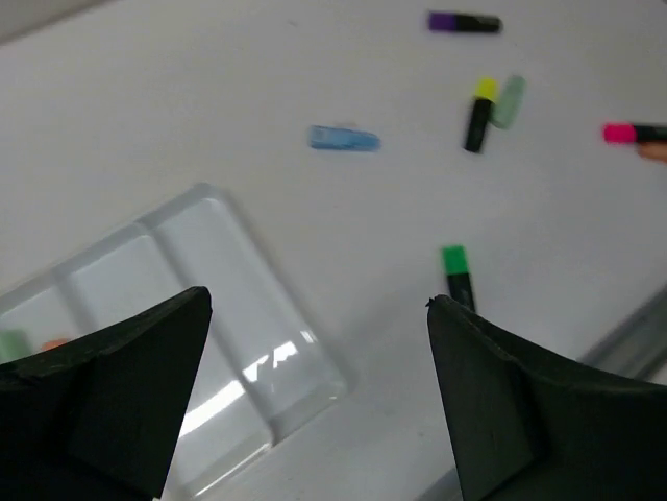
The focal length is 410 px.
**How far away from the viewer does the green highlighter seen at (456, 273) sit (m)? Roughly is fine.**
0.46 m

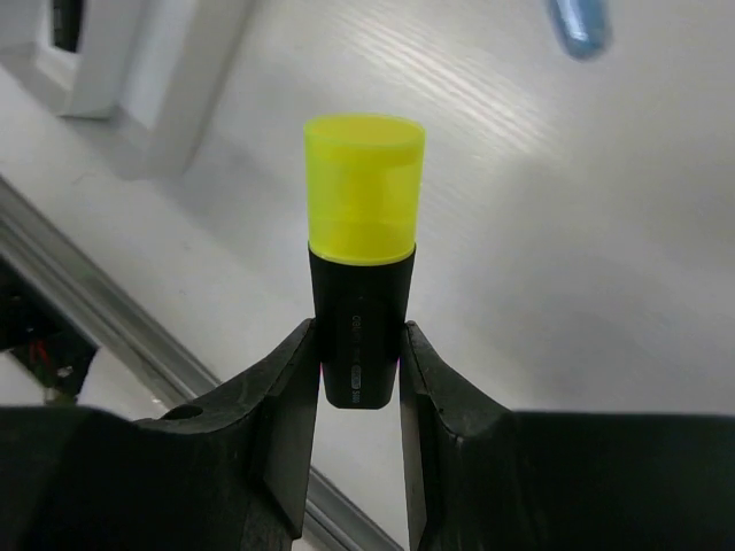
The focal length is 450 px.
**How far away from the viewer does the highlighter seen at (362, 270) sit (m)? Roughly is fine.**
0.11 m

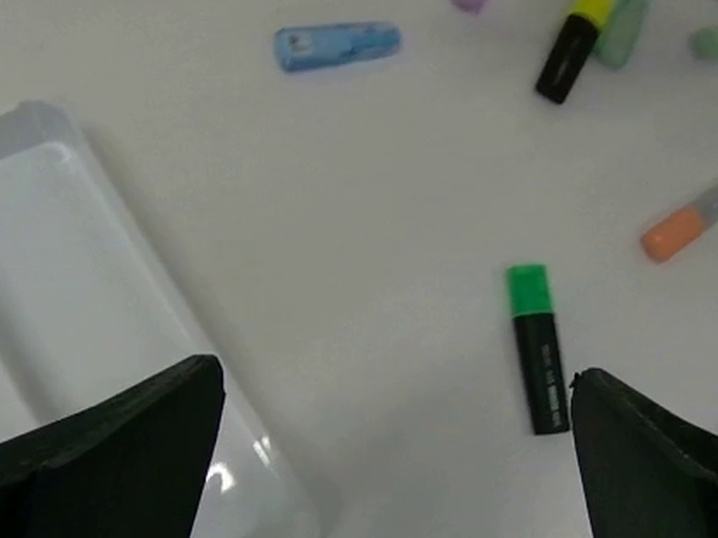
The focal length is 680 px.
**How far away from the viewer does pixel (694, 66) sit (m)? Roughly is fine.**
0.52 m

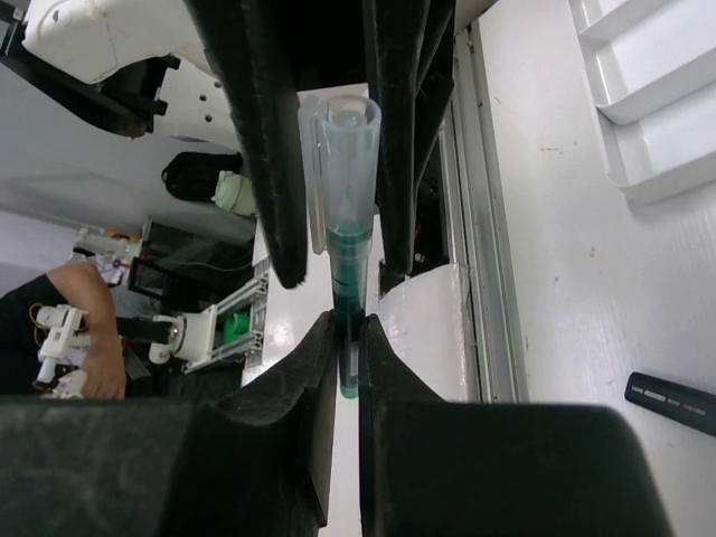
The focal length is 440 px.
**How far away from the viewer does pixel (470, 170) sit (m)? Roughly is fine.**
0.55 m

